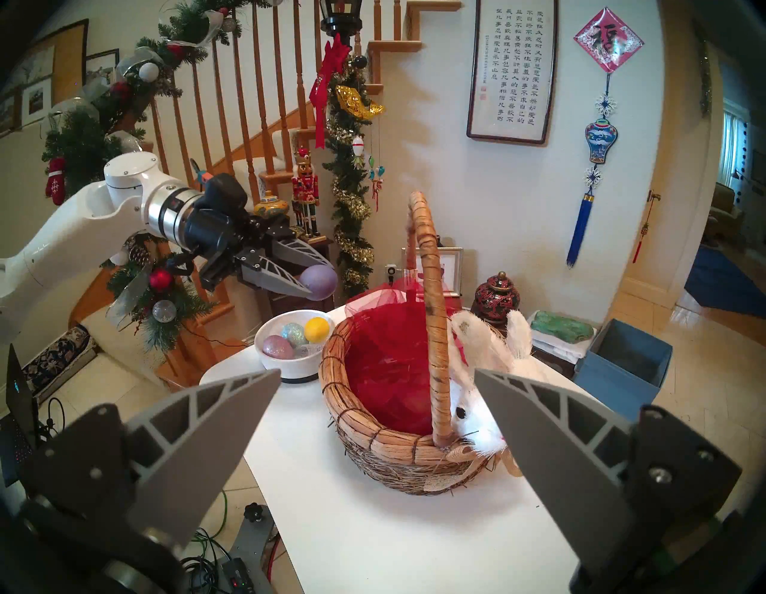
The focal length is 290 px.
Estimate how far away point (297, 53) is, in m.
1.17
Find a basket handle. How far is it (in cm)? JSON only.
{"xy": [421, 230], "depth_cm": 22.1}
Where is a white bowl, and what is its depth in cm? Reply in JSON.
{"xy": [301, 370], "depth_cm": 42.7}
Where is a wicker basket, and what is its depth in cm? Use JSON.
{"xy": [419, 465], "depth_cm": 22.8}
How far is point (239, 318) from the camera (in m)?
1.49
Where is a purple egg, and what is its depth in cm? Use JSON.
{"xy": [320, 279], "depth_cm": 32.7}
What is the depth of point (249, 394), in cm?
9.3
